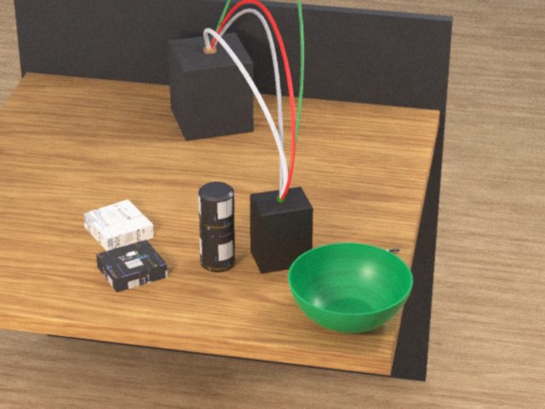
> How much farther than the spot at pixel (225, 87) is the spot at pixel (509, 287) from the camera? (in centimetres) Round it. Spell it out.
seventy-four centimetres
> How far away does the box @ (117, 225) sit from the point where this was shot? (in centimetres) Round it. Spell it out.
two hundred thirty centimetres
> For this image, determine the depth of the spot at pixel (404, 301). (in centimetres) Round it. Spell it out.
two hundred eight centimetres
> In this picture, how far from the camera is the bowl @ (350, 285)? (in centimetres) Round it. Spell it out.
two hundred nineteen centimetres
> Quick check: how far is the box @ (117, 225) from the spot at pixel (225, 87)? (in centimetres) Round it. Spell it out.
thirty-seven centimetres
